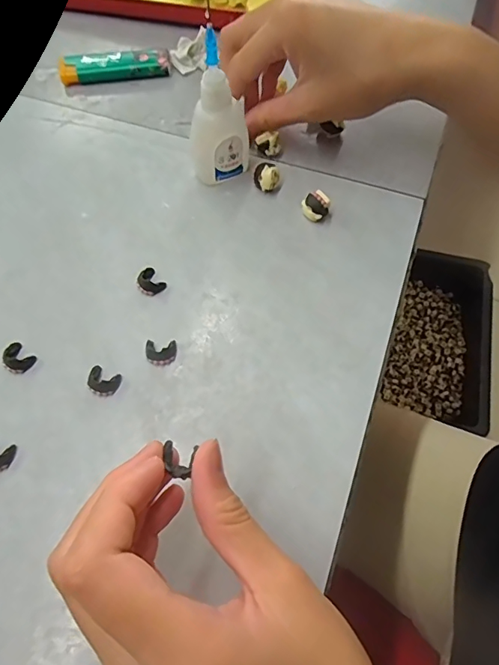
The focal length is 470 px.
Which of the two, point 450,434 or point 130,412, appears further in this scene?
point 450,434

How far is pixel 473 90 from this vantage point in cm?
25.9

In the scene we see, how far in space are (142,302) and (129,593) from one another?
0.545 feet

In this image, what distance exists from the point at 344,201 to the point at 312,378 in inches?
4.84

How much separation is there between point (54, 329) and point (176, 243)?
85 mm

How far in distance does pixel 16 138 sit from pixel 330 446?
0.942 ft

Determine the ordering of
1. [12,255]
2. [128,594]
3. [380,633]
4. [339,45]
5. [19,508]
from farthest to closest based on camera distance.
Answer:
[380,633] → [12,255] → [339,45] → [19,508] → [128,594]

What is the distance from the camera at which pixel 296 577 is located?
0.161 meters

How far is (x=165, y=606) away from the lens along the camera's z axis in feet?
0.420

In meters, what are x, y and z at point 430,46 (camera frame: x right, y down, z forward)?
(0.093, -0.147, 0.244)

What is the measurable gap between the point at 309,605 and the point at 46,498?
13.0 cm

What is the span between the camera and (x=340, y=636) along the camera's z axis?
0.157m

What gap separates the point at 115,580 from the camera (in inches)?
4.97

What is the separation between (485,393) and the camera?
3.066 ft

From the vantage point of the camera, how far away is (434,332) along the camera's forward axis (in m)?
1.056

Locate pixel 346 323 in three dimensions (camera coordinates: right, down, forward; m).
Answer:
(0.054, -0.005, 0.262)

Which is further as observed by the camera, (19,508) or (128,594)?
(19,508)

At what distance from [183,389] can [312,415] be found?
0.066 m

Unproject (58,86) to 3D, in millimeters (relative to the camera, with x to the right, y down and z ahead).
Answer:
(-141, -181, 349)

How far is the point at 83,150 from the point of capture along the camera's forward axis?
1.043ft

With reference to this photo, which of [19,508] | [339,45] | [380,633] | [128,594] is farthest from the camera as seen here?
[380,633]

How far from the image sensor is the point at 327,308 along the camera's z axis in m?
0.267
